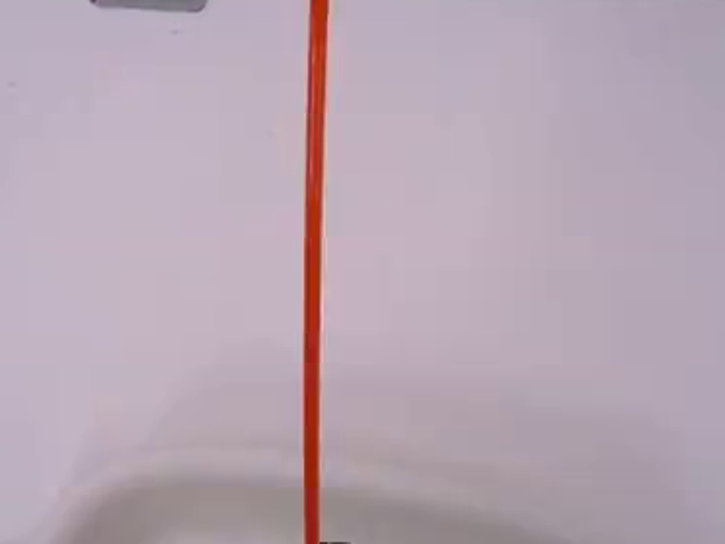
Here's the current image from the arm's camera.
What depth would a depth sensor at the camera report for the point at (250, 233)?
12.6 in.

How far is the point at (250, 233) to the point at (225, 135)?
2.2 in.

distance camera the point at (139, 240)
12.6 in.

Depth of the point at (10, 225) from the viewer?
12.9 in.

